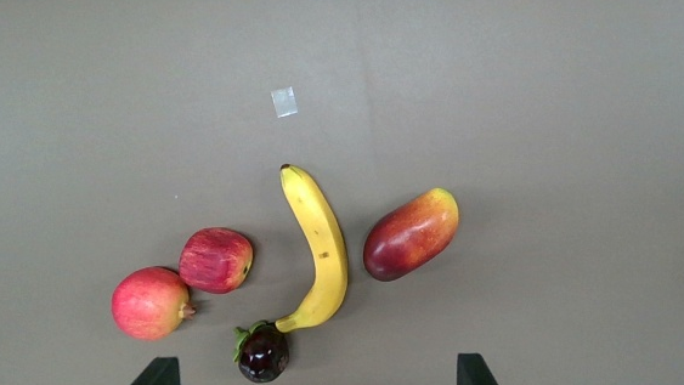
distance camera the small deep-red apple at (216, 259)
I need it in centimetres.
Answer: I'd say 48.9 centimetres.
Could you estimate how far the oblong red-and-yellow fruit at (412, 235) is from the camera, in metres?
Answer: 0.490 metres from the camera.
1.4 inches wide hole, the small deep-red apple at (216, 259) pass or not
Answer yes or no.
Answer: no
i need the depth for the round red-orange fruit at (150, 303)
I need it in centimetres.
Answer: Looks like 49.2 centimetres.
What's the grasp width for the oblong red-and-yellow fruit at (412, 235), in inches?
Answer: It measures about 2.5 inches.
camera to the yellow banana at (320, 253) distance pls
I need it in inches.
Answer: It's about 20.2 inches away.
